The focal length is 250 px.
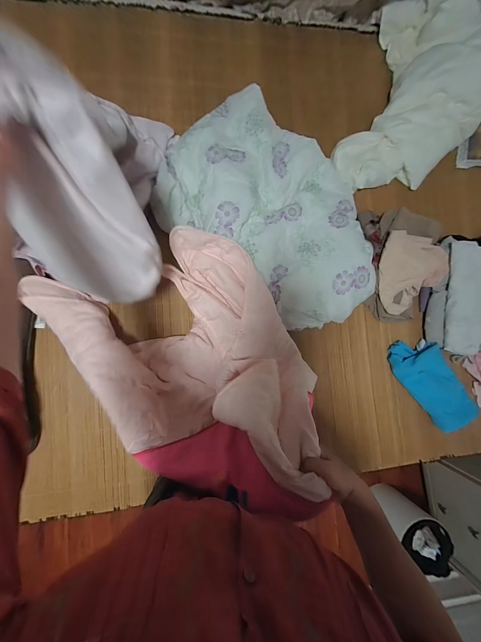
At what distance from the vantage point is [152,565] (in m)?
0.209

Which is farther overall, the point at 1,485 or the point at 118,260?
the point at 118,260

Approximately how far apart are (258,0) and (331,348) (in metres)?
1.092

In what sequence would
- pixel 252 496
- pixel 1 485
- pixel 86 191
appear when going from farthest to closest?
pixel 252 496
pixel 86 191
pixel 1 485

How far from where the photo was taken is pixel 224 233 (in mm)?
678

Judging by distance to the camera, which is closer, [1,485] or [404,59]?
[1,485]

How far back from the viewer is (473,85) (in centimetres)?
72.2

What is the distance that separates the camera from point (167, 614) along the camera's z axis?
0.602 ft

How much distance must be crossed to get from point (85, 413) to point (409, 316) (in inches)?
40.00

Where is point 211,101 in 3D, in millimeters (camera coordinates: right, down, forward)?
(-93, -705, 803)

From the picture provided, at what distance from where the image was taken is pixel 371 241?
2.514ft

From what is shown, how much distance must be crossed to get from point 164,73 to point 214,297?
0.730m

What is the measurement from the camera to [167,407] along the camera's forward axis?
65.3 centimetres

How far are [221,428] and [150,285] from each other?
15.32 inches

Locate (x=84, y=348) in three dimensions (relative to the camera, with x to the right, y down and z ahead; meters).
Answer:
(-0.380, 0.067, 0.612)

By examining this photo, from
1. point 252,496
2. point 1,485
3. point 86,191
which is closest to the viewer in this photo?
point 1,485

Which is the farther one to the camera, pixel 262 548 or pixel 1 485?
pixel 262 548

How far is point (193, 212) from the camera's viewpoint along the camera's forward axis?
710 mm

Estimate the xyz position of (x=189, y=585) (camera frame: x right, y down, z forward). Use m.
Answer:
(-0.043, 0.221, 0.210)

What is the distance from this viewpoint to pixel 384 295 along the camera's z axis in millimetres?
786

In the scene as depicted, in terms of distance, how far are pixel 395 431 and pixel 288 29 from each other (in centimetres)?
134.6

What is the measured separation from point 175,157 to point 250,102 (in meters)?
0.278

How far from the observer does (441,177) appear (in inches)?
34.30
